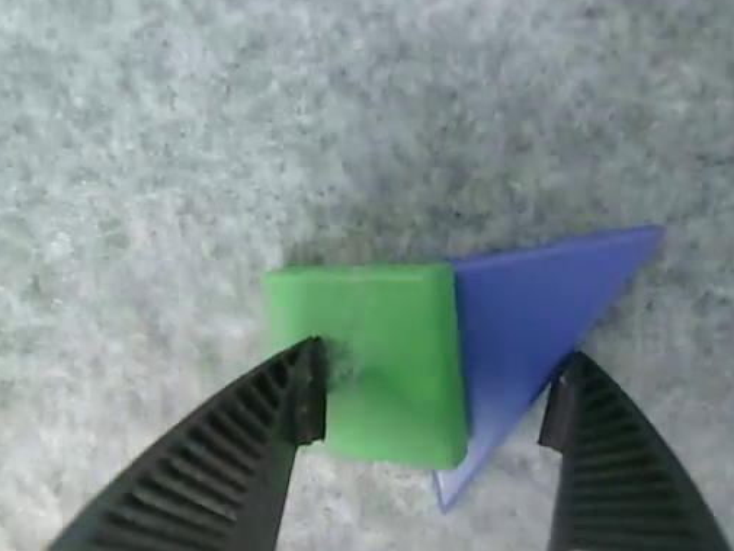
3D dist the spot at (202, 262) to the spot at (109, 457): 5 centimeters
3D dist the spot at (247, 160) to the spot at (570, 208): 6 centimeters
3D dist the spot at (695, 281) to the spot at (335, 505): 8 centimeters
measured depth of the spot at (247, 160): 13 centimeters
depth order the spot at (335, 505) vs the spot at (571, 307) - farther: the spot at (335, 505)
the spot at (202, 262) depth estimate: 13 centimeters
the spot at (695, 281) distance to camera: 12 centimeters
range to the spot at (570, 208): 12 centimeters
